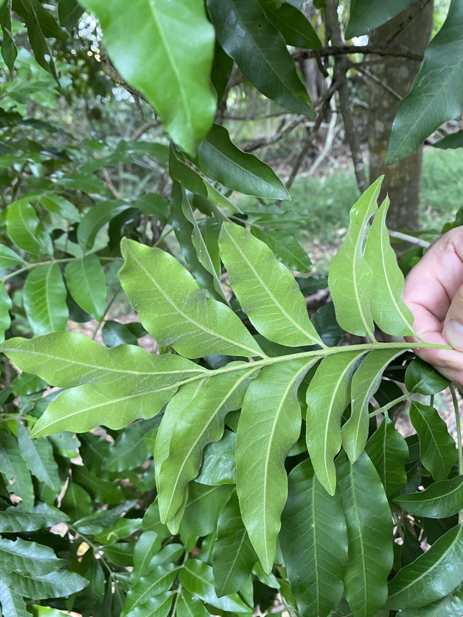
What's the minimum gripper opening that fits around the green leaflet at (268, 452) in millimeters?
approximately 30 mm

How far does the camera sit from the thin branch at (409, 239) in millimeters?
approximately 544 mm

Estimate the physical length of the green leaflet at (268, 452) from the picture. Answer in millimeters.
approximately 122 mm

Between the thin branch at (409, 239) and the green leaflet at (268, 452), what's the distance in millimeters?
approximately 311 mm

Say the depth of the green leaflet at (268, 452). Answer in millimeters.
approximately 323 mm

